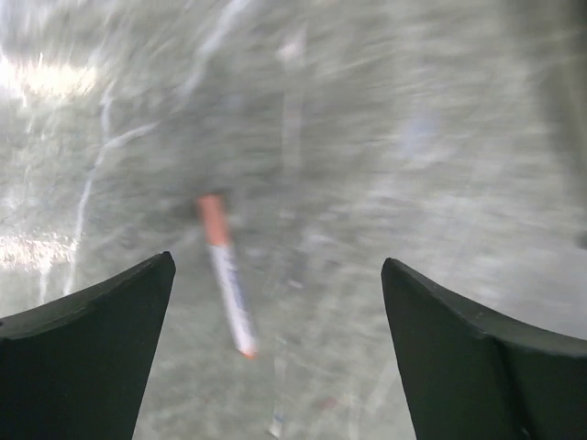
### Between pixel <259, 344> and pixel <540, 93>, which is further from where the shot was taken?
Pixel <540, 93>

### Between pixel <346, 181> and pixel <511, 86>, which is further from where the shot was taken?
Pixel <511, 86>

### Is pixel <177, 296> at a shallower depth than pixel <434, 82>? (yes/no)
Yes

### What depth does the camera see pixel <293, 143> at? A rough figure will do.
About 24 centimetres

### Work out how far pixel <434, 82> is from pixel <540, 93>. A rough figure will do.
About 13 centimetres

